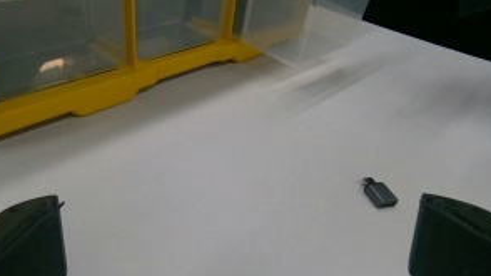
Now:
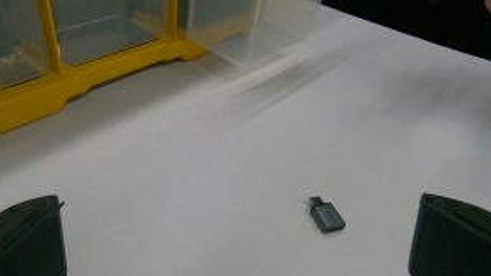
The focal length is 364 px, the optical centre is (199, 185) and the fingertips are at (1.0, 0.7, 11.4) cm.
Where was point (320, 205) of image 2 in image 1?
[374, 184]
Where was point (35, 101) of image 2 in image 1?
[112, 89]
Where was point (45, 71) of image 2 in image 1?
[121, 63]
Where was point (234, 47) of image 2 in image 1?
[285, 50]
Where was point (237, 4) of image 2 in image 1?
[285, 14]
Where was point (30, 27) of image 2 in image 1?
[109, 26]
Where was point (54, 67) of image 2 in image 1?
[129, 60]
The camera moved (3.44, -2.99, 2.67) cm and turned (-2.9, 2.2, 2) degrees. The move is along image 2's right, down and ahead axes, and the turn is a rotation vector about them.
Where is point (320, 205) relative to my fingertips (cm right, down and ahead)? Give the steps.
In image 1: (374, 184)
Lens distortion: small
With the camera's turn undone = (374, 184) rotated by (2.9, -2.2, -2) degrees = (357, 160)
Parallax in y = 160 − 205 = -45 px
Pixels from centre = 160 − 185 = -25 px
Depth = (focal length × move down − pixels from centre × move ahead) / parallax = (364 × (-2.99) − (-25) × 2.67) / (-45) = (-1088.36 − (-66.75)) / (-45) = -1021.61 / (-45) = 22.7 cm
Right of the camera = (x − centre x) × depth / focal length = (320 − 199) × 22.7 / 364 = 7.5 cm
Down from the camera = (y − centre y) × depth / focal length = (205 − 185) × 22.7 / 364 = 1.2 cm
From the fingertips = (right, down, depth) − fingertips = (7.5, 1.2, 22.7) − (1.0, 0.7, 11.4) = (6.5, 0.5, 11.3) cm
If I closed now, would that point be between the fingertips? no
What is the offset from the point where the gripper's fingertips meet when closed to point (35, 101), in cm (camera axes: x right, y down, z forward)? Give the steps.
In image 1: (112, 89)
Lens distortion: small
With the camera's turn undone = (112, 89) rotated by (2.9, -2.2, -2) degrees = (92, 71)
Parallax in x = 92 − 35 = 57 px
Pixels from centre = 92 − 199 = -107 px
Depth = (focal length × move right − pixels from centre × move ahead) / parallax = (364 × 3.44 − (-107) × 2.67) / 57 = (1252.16 − (-285.69)) / 57 = 1537.85 / 57 = 27.0 cm
Right of the camera = (x − centre x) × depth / focal length = (35 − 199) × 27.0 / 364 = -12.2 cm
Down from the camera = (y − centre y) × depth / focal length = (101 − 185) × 27.0 / 364 = -6.2 cm
From the fingertips = (right, down, depth) − fingertips = (-12.2, -6.2, 27.0) − (1.0, 0.7, 11.4) = (-13.2, -6.9, 15.6) cm
If I closed now, would that point be between the fingertips? no
